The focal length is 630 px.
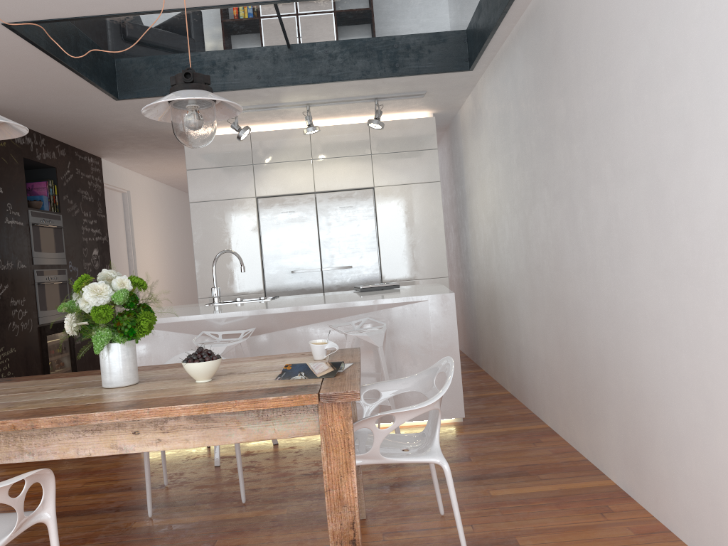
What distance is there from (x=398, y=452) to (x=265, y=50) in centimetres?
342

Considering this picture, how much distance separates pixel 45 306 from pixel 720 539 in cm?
517

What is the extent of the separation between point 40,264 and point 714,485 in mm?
5201

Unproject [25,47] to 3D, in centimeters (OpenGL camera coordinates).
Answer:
(-193, 129, -359)

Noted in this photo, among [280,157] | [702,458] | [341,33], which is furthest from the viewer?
[280,157]

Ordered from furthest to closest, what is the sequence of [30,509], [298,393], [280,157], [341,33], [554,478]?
[280,157]
[341,33]
[30,509]
[554,478]
[298,393]

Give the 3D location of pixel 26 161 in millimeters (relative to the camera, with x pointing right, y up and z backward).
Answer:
(-2904, 964, -5427)

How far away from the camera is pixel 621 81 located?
2491mm

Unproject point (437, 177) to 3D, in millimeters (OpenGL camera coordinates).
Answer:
(701, 911, -6004)

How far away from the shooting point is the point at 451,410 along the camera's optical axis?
162 inches

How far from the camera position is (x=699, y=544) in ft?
7.20

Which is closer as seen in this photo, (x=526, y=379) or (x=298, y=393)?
(x=298, y=393)

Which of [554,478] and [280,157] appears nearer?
[554,478]

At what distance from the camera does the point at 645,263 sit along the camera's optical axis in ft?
7.95

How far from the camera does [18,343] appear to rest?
495 cm

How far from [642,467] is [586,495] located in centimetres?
32

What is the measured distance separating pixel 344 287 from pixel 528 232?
239 centimetres

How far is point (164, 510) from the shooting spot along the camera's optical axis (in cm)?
307

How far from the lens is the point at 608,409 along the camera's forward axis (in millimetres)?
2931

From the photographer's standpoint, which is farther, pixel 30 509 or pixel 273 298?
pixel 273 298

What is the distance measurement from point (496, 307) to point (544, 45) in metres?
2.35

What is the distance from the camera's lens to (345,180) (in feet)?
19.7

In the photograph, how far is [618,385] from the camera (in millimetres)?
2790
